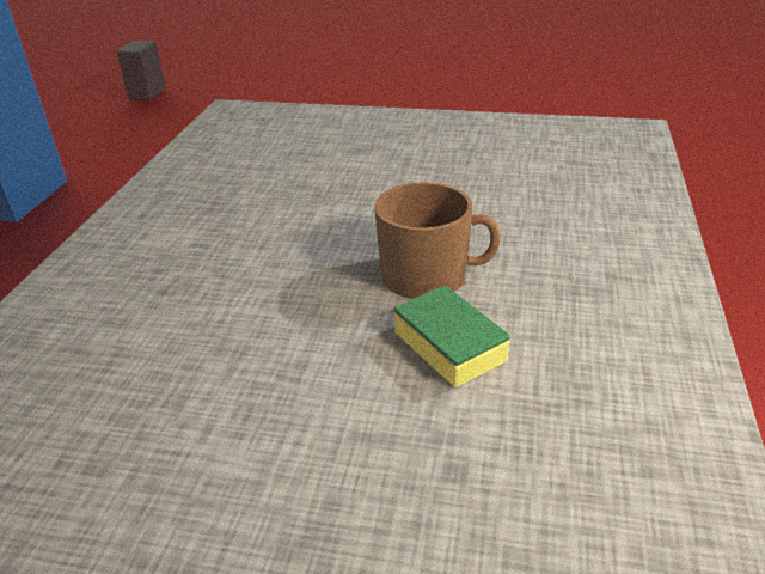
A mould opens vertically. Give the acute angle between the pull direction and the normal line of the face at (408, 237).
89 degrees
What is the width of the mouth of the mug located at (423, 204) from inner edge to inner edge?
8.8 centimetres
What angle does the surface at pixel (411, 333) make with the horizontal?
88 degrees
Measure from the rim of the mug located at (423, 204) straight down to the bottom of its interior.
8.0 centimetres
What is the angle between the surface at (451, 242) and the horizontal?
88 degrees
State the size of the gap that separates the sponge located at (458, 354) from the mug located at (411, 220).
1.8 centimetres
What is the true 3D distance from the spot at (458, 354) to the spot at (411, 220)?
20.7 centimetres
